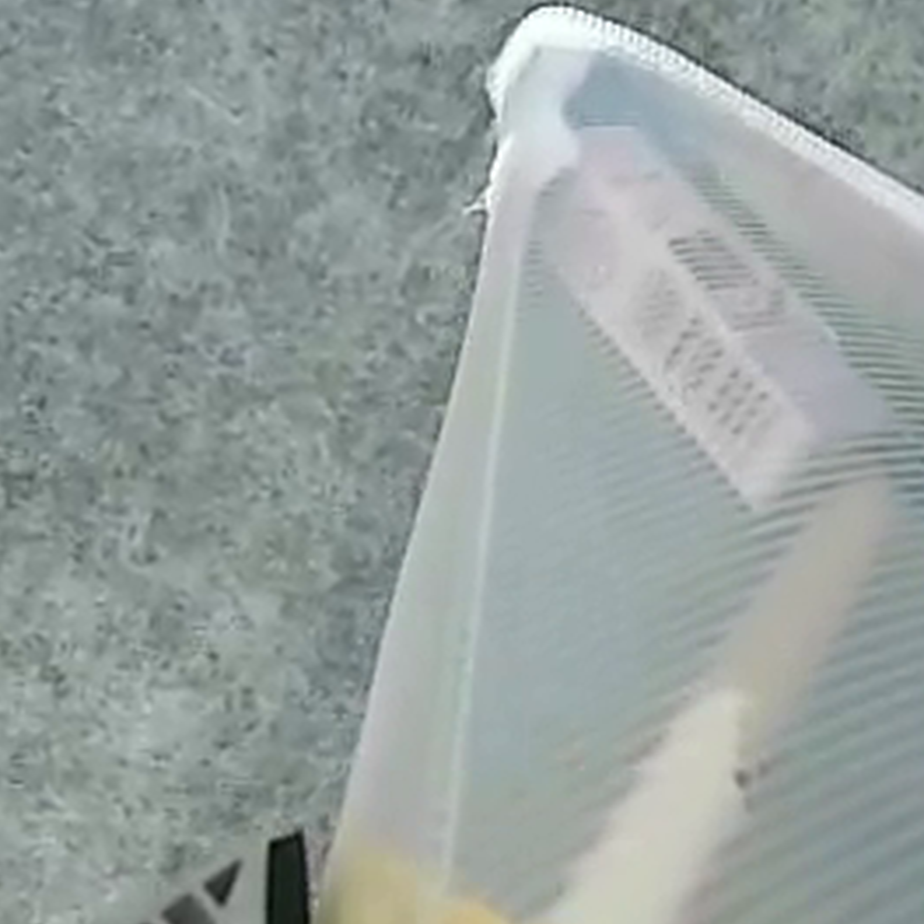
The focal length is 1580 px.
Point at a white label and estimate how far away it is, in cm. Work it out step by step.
Position in the image: (747, 369)
Opposite edges: (574, 168), (814, 447)
Span in pixels = sqrt((814 - 574)**2 + (447 - 168)**2) = 368 px
Physical span ~ 4.1 cm
Distance = focal length * physical span / span in pixels = 1580 * 4.1 / 368 = 17.6 cm
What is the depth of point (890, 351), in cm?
17.7
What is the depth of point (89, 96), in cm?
20.5
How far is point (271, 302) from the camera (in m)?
0.212
